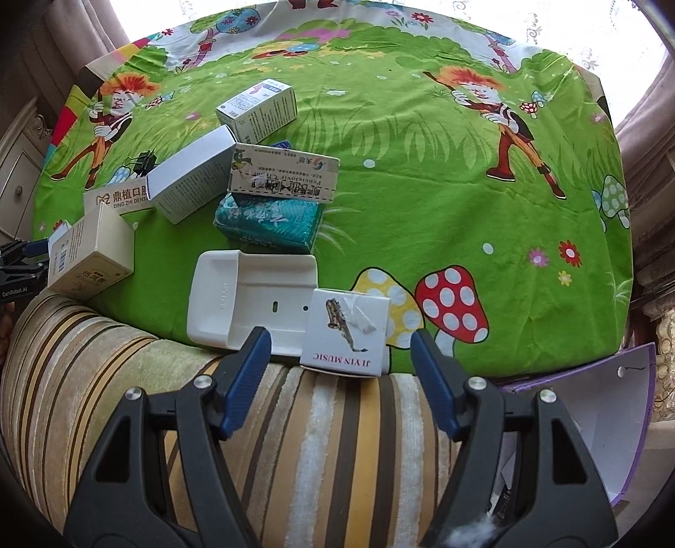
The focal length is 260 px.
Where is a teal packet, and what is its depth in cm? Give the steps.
Pixel: (268, 224)
Opposite edges: (263, 245), (271, 198)
Size in pixels = √((271 - 263)² + (245 - 198)²) = 48 px
True size ≈ 3.2 cm
Distance = focal length × true size / size in pixels = 260 × 3.2 / 48 = 17.3 cm
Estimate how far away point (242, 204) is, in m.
0.164
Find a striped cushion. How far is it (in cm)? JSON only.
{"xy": [317, 443], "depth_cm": 9.1}
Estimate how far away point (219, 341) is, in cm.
13.5
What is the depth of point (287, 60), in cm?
30.4
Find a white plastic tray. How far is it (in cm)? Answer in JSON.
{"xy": [249, 297], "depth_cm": 16.8}
